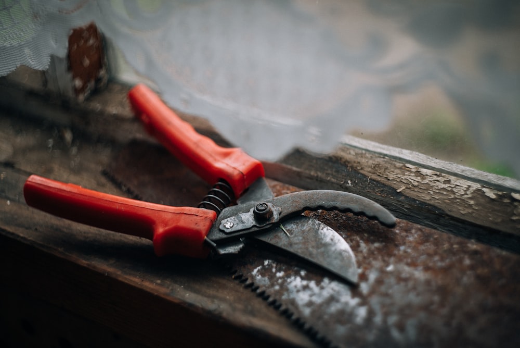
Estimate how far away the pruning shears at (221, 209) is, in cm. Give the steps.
Edges: (24, 183), (394, 225)
True span across the line of sight ≈ 19.1 cm
Apparent span = √((394 − 24)² + (225 − 183)²) = 372 px
Focal length ≈ 920 px
Distance from the camera = focal length × true span ÷ apparent span = 920 × 19.1 ÷ 372 = 47.2 cm
